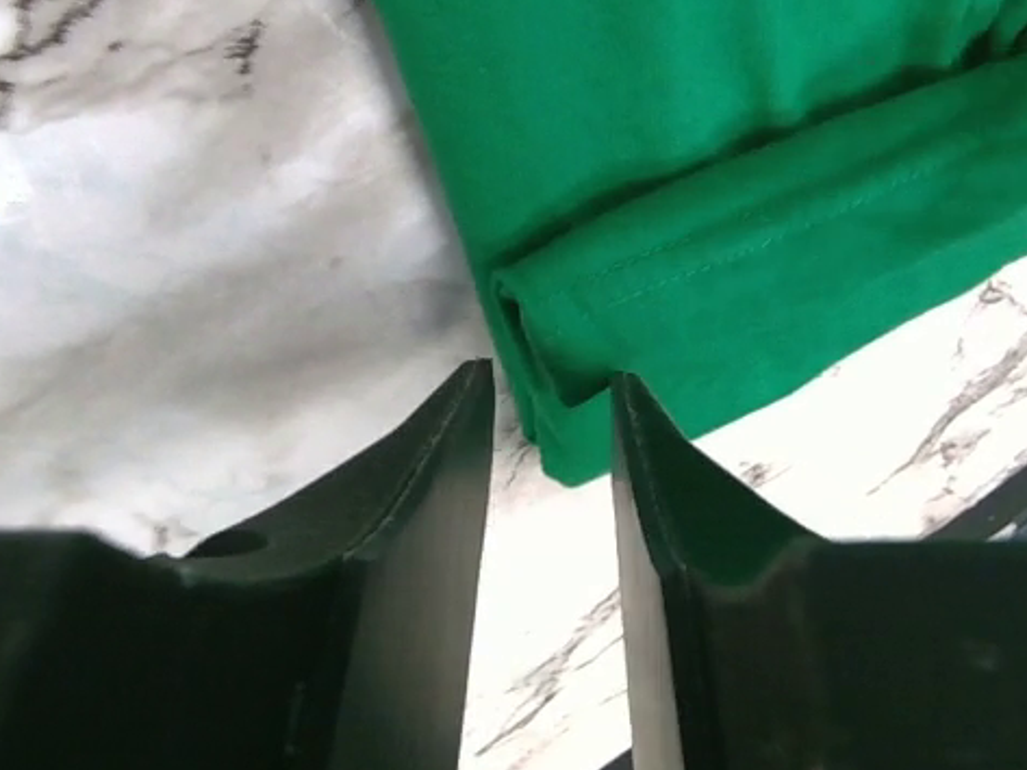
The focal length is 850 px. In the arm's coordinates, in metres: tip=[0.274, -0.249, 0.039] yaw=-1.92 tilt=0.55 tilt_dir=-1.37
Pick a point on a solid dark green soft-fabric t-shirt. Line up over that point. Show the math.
Solid dark green soft-fabric t-shirt: pixel (780, 40)
Spot straight below the gripper: (530, 366)
Error right in the picture ≈ 0.053 m
Error up in the picture ≈ 0.050 m
Picture right, in the arm's axes = (cos(yaw), sin(yaw)) = (cos(-1.92), sin(-1.92)) = (-0.342, -0.940)
Picture up, in the arm's axes = (-sin(yaw), cos(yaw)) = (0.940, -0.342)
Move = error right × picture right + error up × picture up = 0.053 × (-0.342, -0.940) + 0.050 × (0.940, -0.342) = (0.029, -0.067) m
New position = tip + move = (0.274, -0.249) + (0.029, -0.067) = (0.303, -0.316) m
Distance to move = √(0.029² + (-0.067)²) = 0.073 m
Already lined up (within 0.02 m)? 0.073 ≥ 0.02, so no
